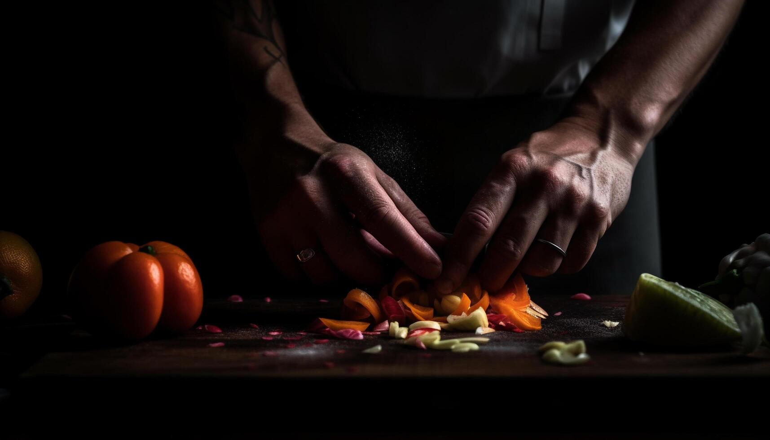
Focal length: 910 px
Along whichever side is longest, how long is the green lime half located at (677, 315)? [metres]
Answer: 0.076m
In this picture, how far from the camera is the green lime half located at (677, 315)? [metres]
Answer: 0.605m
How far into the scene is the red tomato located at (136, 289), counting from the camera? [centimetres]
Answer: 63.4cm
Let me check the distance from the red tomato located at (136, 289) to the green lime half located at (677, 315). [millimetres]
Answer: 368mm
